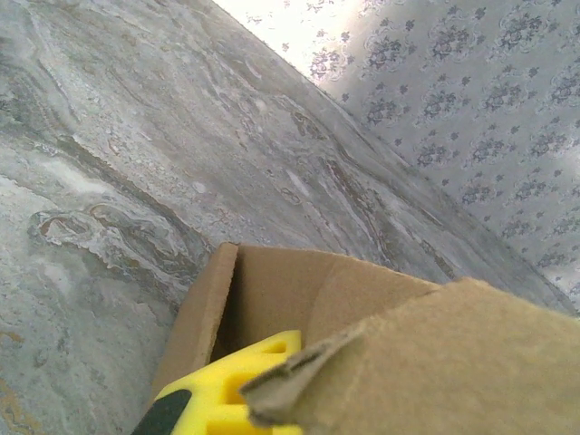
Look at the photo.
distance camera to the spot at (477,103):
21 in.
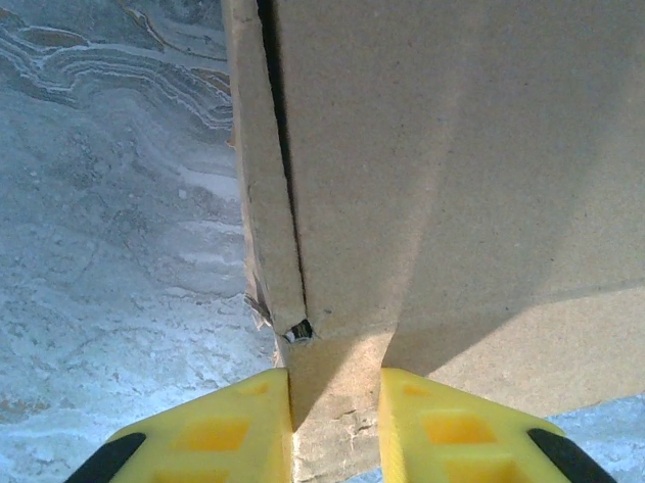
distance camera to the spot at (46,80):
5 in.
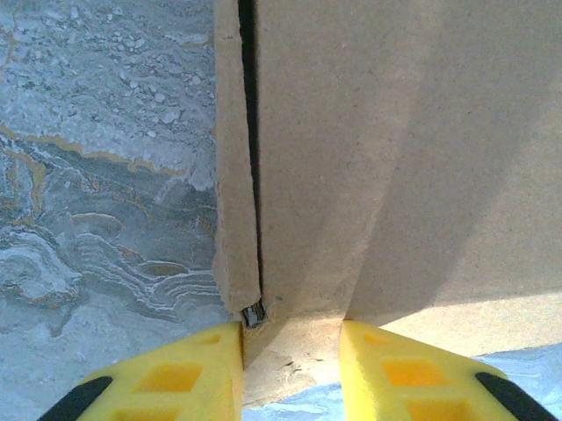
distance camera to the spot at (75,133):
5 in.
